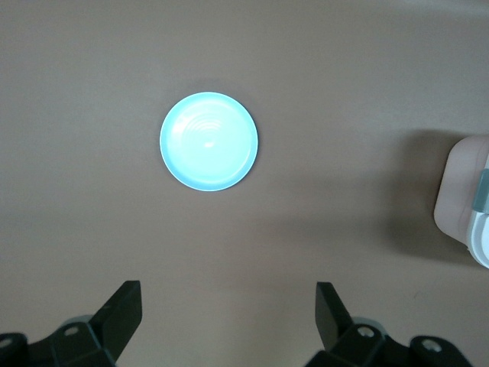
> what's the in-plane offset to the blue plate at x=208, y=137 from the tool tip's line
Slide 6.5cm left and 12.1cm up.
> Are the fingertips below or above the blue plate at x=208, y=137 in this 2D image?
In the 2D image, the fingertips are below the blue plate at x=208, y=137.
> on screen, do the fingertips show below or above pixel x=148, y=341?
The fingertips appear above pixel x=148, y=341 in the image.
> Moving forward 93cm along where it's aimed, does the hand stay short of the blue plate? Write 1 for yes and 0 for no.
0
